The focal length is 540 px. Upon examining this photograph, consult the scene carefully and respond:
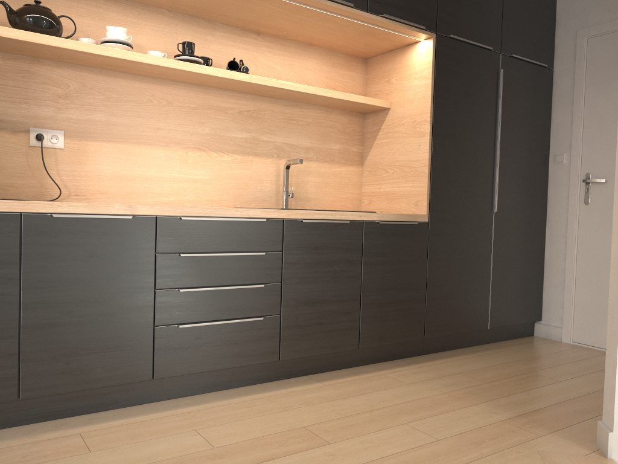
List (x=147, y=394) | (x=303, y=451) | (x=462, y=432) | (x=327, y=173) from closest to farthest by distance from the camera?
(x=303, y=451) → (x=462, y=432) → (x=147, y=394) → (x=327, y=173)

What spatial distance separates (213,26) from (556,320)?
117 inches

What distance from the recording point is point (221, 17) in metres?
2.89

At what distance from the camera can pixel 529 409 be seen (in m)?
2.36

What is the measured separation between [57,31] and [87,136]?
49 cm

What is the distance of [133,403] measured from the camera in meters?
2.26

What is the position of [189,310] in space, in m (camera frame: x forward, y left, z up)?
(2.33, 0.52, -0.34)

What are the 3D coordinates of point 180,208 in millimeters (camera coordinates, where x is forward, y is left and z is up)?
(2285, 550, 99)

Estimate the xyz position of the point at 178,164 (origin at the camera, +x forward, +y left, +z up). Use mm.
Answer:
(2882, 700, 366)

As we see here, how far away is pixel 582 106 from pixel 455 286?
1.55 metres

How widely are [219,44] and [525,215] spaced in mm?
2296

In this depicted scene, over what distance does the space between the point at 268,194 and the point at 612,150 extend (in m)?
2.23

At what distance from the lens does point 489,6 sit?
3.36m

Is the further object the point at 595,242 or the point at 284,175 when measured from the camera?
the point at 595,242

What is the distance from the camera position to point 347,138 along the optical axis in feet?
11.5

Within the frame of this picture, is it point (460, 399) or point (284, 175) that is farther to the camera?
point (284, 175)

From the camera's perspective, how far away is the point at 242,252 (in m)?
2.49

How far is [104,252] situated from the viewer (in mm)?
2117

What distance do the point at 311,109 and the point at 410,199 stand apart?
32.8 inches

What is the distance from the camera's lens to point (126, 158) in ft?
8.94

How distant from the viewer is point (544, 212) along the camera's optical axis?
3.80 meters

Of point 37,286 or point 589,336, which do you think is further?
point 589,336

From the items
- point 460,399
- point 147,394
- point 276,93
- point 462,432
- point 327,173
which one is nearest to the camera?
point 462,432
